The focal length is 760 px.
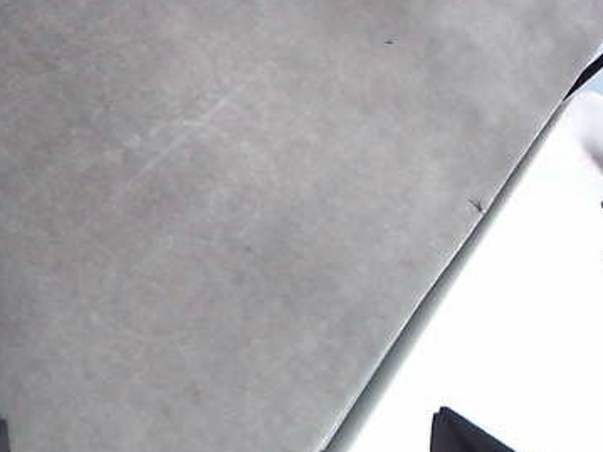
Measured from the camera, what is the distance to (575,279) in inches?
18.46

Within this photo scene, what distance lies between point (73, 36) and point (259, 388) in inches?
7.17

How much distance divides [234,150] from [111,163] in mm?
65

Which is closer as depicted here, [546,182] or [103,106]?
[103,106]

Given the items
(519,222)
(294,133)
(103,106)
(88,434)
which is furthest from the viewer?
(519,222)

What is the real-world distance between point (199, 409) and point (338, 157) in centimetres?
15.7

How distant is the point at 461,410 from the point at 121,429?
179 mm

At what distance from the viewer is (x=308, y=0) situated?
432mm

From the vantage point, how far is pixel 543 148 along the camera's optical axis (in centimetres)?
49.6

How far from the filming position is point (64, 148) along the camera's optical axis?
12.79 inches

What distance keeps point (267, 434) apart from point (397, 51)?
23.9 centimetres

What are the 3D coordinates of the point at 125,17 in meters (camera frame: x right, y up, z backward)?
(-0.085, 0.100, -0.364)

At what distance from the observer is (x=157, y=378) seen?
31.4 cm

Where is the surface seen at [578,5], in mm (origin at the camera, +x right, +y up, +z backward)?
(193, 154, -568)

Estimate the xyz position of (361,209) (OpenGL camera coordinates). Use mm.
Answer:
(31, 9, -403)

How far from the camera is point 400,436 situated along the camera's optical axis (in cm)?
36.9

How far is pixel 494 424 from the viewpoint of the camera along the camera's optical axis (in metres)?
0.401

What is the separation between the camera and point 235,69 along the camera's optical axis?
389 mm

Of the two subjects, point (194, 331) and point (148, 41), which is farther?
point (148, 41)

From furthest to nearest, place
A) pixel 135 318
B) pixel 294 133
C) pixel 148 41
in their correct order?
pixel 294 133
pixel 148 41
pixel 135 318

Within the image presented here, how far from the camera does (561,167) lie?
0.497m

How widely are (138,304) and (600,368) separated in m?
0.278

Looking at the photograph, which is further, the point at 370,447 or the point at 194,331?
the point at 370,447
